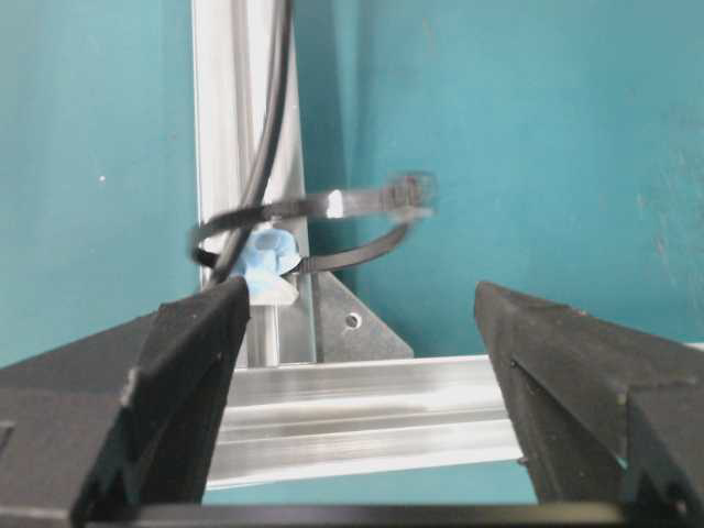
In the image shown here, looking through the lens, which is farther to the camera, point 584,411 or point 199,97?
point 199,97

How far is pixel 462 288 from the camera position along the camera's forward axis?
247mm

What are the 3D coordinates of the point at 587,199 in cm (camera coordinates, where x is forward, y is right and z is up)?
(26.8, 9.0, 2.8)

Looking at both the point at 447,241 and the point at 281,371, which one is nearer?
the point at 281,371

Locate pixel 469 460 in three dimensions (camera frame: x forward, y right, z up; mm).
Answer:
(201, 34, -52)

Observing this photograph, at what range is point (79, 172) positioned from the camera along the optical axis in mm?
228

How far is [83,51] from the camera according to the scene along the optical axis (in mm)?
239

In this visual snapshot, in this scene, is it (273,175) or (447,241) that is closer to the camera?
(273,175)

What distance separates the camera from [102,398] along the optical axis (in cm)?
7.8

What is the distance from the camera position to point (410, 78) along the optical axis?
266mm

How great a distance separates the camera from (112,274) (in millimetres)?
221

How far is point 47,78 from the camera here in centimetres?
23.4

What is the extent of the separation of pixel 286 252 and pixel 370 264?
5.0 cm

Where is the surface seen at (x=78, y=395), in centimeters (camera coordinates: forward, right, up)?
(7.9, -3.0, -1.3)

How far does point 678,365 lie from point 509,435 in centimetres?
12.2

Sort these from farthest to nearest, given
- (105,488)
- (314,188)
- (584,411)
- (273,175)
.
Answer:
(314,188) → (273,175) → (584,411) → (105,488)

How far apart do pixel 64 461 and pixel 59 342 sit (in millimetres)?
155

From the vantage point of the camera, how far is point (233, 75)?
21.9 cm

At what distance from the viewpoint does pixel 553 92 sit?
27.8 cm

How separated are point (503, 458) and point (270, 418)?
6.8 centimetres

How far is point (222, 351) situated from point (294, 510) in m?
0.065

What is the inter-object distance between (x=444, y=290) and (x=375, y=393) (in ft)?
0.191

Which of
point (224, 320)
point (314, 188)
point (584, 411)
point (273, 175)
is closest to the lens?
point (584, 411)
